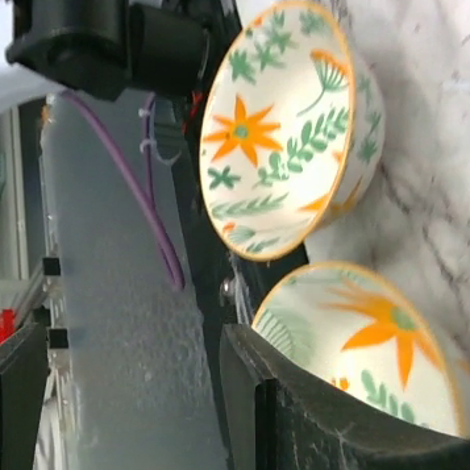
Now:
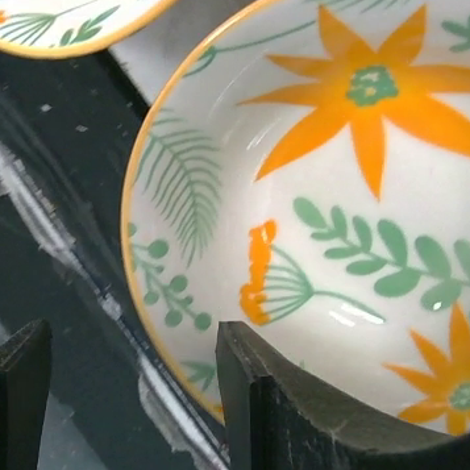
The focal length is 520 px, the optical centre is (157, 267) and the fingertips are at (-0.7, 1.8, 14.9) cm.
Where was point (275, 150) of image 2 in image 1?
[354, 337]
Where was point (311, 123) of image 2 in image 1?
[374, 328]
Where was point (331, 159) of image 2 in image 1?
[383, 354]
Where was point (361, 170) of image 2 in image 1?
[398, 367]
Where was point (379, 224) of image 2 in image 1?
[402, 405]
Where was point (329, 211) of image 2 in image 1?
[379, 385]
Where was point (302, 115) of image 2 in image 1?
[370, 322]
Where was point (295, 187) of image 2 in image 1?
[363, 363]
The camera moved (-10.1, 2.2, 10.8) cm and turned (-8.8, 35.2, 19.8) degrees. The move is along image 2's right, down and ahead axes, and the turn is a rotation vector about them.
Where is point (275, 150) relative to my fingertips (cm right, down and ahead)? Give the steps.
Match in image 1: (354, 337)
Lens distortion: small
Without the rotation = (354, 337) rotated by (8.8, -35.2, -19.8) degrees = (26, 242)
Disparity in x = 26 - 275 = -249 px
Pixels from centre = 26 - 157 = -131 px
Depth = (focal length * move right - pixels from centre * move ahead) / disparity = (520 * (-10.1) - (-131) * 10.8) / (-249) = (-5252 - (-1414.8)) / (-249) = -3837.2 / (-249) = 15.4 cm
Right of the camera = (x - centre x) * depth / focal length = (275 - 157) * 15.4 / 520 = 3.5 cm
Down from the camera = (y - centre y) * depth / focal length = (150 - 267) * 15.4 / 520 = -3.5 cm
From the fingertips = (right, down, depth) - fingertips = (3.5, -3.5, 15.4) - (-0.7, 1.8, 14.9) = (4.2, -5.3, 0.5) cm
Is that point where the fingertips would close? no
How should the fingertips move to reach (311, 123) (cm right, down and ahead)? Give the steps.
Match in image 1: (374, 328)
Lens distortion: small
Without the rotation = (374, 328) rotated by (8.8, -35.2, -19.8) degrees = (40, 227)
Disparity in x = 40 - 311 = -271 px
Pixels from centre = 40 - 157 = -117 px
Depth = (focal length * move right - pixels from centre * move ahead) / disparity = (520 * (-10.1) - (-117) * 10.8) / (-271) = (-5252 - (-1263.6)) / (-271) = -3988.4 / (-271) = 14.7 cm
Right of the camera = (x - centre x) * depth / focal length = (311 - 157) * 14.7 / 520 = 4.4 cm
Down from the camera = (y - centre y) * depth / focal length = (123 - 267) * 14.7 / 520 = -4.1 cm
From the fingertips = (right, down, depth) - fingertips = (4.4, -4.1, 14.7) - (-0.7, 1.8, 14.9) = (5.1, -5.9, -0.2) cm
Is that point where the fingertips would close? no
